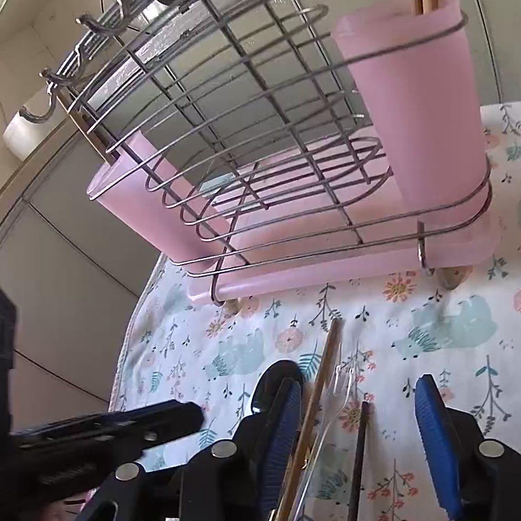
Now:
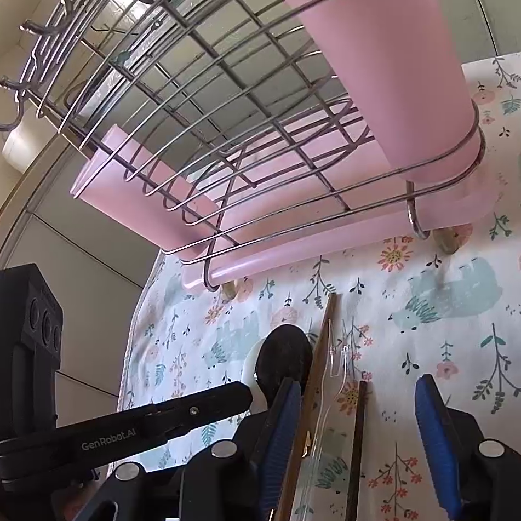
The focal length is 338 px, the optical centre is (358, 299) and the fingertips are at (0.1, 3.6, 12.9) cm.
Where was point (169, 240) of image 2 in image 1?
[179, 252]
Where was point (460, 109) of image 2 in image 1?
[474, 162]
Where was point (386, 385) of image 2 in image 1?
[387, 406]
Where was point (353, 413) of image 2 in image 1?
[355, 431]
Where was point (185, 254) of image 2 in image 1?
[193, 267]
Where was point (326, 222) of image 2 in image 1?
[339, 252]
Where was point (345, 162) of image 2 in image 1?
[365, 200]
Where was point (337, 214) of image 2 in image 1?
[350, 246]
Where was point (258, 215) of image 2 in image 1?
[273, 239]
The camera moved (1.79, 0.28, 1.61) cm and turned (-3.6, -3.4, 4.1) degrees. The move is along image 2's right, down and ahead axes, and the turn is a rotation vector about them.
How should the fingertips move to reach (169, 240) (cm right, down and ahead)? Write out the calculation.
Same point in image 1: (179, 252)
Lens distortion: too large to triangulate
Estimated depth ≈ 23.8 cm
Right of the camera ≈ -15.1 cm
Down from the camera ≈ -4.7 cm
From the fingertips = (right, down, depth) - fingertips = (-15.1, -4.7, 23.8) - (0.1, 3.6, 12.9) = (-15.2, -8.3, 10.9) cm
Would the fingertips close on that exact spot? no
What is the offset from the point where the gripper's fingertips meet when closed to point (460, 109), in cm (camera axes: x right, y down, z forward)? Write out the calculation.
Same point in image 1: (474, 162)
Lens distortion: large, but it mostly cancels out here
Without the rotation = (474, 162) rotated by (3.6, 3.4, -4.1) degrees = (489, 124)
Parallax in x = 489 - 460 = 29 px
Pixels from centre = 489 - 358 = 131 px
Depth = (focal length × move right - pixels from centre × move ahead) / parallax = (338 × 1.79 - 131 × 1.61) / 29 = (605.02 - 210.91) / 29 = 394.11 / 29 = 13.6 cm
Right of the camera ≈ 4.8 cm
Down from the camera ≈ -8.9 cm
From the fingertips = (right, down, depth) - fingertips = (4.8, -8.9, 13.6) - (0.1, 3.6, 12.9) = (4.7, -12.5, 0.7) cm
Would the fingertips close on that exact spot? no
